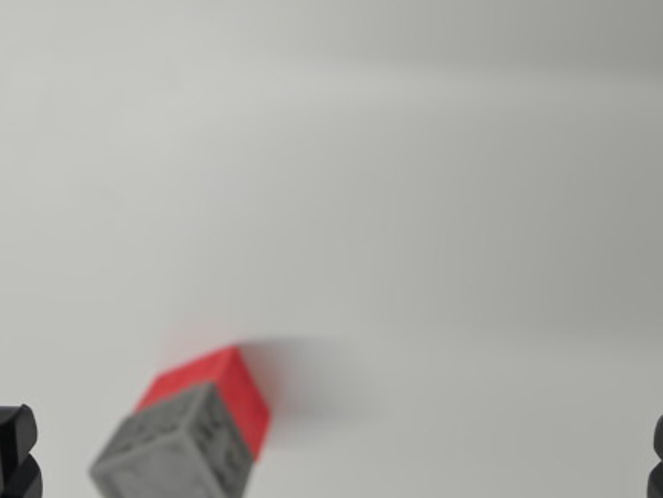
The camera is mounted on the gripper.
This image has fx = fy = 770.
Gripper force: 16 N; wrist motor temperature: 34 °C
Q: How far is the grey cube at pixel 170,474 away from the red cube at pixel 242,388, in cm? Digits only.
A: 8.7
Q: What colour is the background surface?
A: Light grey
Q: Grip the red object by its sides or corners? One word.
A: Sides
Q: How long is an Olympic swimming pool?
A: An Olympic swimming pool is 50 metres long.
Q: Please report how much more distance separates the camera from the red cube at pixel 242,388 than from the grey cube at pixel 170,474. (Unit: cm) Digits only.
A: 7.9
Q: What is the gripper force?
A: The gripper force is 16 N.
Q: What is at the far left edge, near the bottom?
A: It is part of a black gripper finger.
